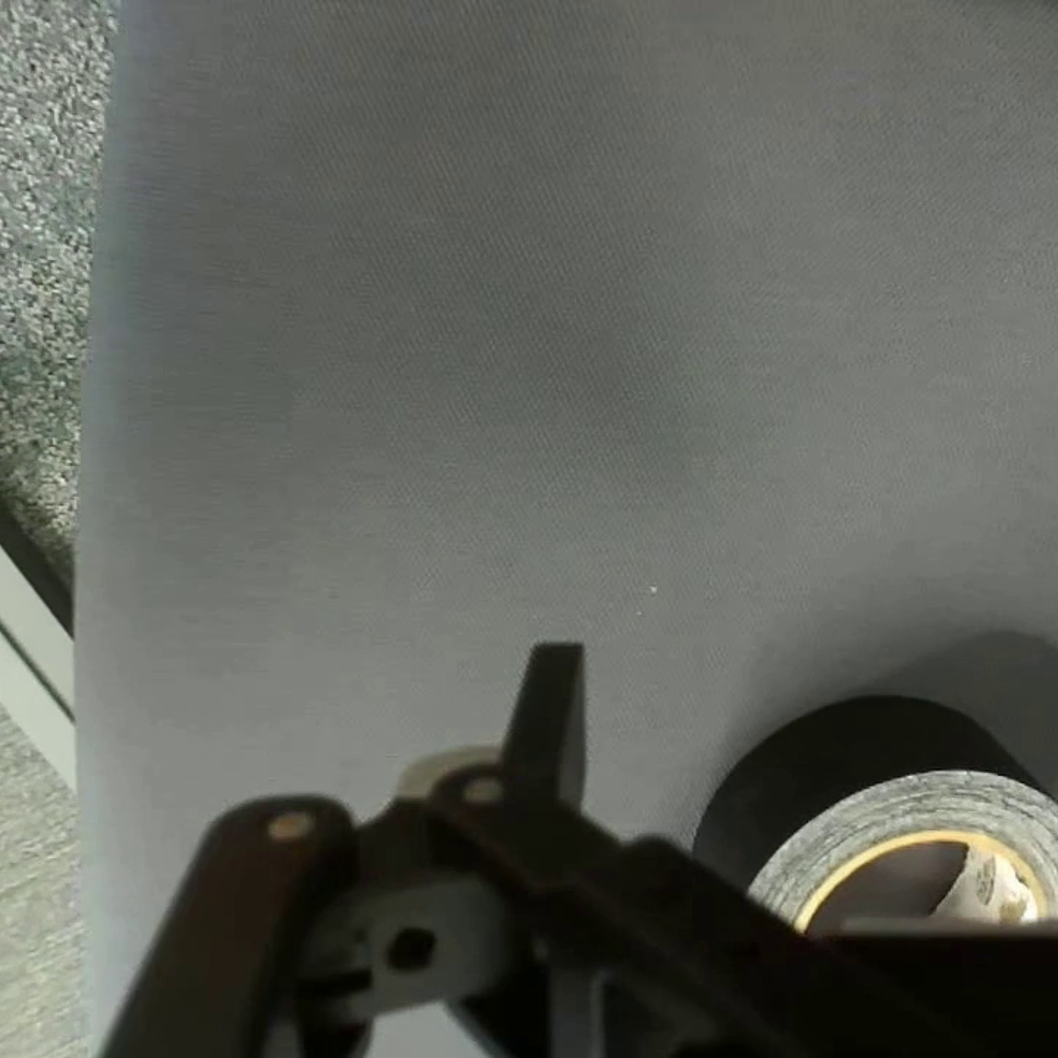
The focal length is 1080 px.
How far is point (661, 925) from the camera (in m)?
0.087
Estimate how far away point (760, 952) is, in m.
0.084
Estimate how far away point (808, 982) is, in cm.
7.9
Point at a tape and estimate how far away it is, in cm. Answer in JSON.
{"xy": [845, 766], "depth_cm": 31.6}
